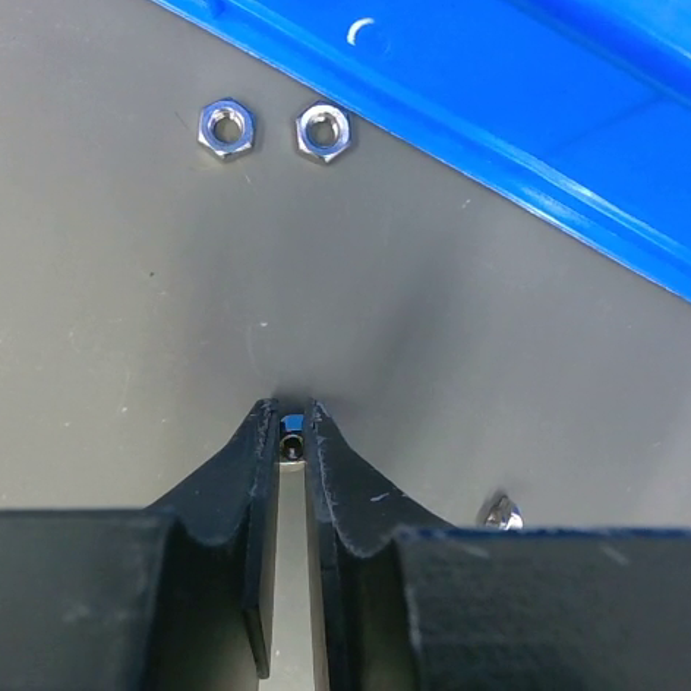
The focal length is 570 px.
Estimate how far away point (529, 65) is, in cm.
14.2
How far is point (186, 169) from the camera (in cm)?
14.5
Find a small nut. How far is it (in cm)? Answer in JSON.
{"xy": [226, 109], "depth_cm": 14.1}
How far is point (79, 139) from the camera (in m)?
0.143
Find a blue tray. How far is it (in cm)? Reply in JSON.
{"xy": [590, 104], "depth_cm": 14.3}
